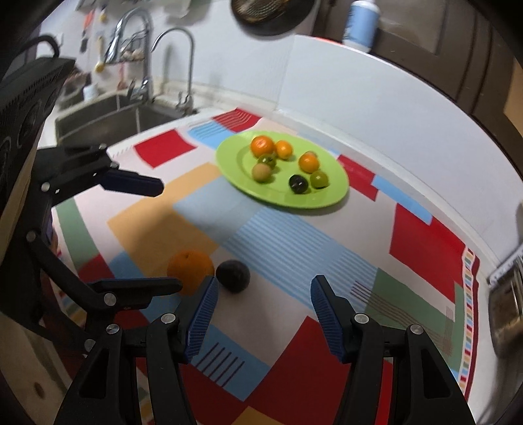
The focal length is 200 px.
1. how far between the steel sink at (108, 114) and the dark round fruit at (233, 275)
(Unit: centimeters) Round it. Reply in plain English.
Straight-line distance, the steel sink at (108, 114) to the dark round fruit at (233, 275): 73 cm.
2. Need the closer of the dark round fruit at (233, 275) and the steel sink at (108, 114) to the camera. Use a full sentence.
Weighing the dark round fruit at (233, 275) against the steel sink at (108, 114) for camera distance, the nearer is the dark round fruit.
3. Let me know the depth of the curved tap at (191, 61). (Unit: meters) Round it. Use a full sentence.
Measured from the camera, the curved tap at (191, 61) is 0.35 m away.
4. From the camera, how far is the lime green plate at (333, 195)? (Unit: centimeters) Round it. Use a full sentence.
The range from the camera to the lime green plate at (333, 195) is 27 cm.
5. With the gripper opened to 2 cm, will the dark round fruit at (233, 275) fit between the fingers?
no
